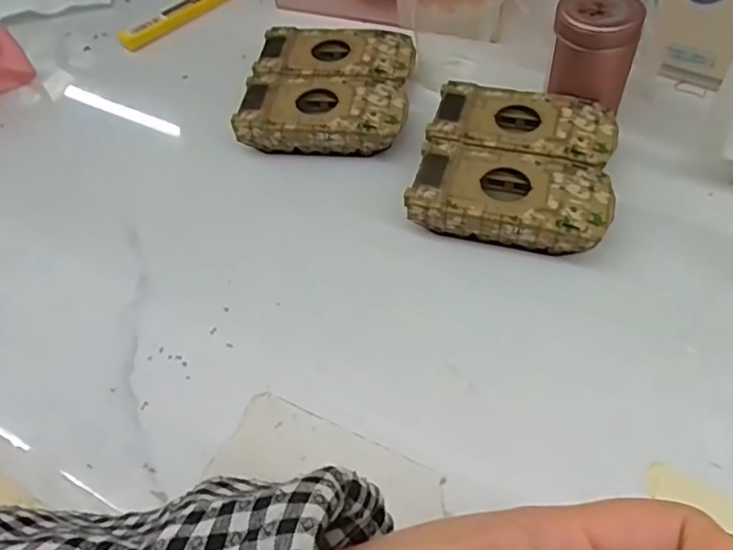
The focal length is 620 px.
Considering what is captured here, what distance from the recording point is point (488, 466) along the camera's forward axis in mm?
252

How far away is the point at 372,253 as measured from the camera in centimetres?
32.0

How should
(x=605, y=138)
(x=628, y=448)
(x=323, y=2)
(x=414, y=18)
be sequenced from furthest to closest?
(x=323, y=2) → (x=414, y=18) → (x=605, y=138) → (x=628, y=448)

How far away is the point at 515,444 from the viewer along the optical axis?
0.26m

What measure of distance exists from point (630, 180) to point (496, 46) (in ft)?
0.48

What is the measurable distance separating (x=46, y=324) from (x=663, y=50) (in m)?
0.37

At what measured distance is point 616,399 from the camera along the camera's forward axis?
0.27m

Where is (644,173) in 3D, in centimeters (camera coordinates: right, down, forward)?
(15.1, -5.5, 33.8)

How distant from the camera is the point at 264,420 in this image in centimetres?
26.8

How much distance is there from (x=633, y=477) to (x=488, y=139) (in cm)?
18.0

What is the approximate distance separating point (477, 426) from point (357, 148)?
0.565 feet

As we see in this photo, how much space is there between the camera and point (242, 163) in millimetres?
369

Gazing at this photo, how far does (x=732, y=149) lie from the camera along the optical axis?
12.00 inches

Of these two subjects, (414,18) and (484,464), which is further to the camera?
(414,18)

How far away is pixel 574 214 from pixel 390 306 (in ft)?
0.32

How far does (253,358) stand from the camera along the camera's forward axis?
0.29 m

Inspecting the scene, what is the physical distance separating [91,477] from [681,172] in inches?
12.93

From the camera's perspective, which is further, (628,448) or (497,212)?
(497,212)

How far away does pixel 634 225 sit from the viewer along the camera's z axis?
1.047ft

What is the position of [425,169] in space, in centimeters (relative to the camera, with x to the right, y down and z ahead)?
(3.0, -5.4, 32.1)

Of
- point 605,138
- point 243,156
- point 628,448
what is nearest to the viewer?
point 628,448

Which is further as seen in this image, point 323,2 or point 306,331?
point 323,2

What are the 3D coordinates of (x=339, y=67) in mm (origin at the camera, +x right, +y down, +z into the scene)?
(-16, -127, 380)
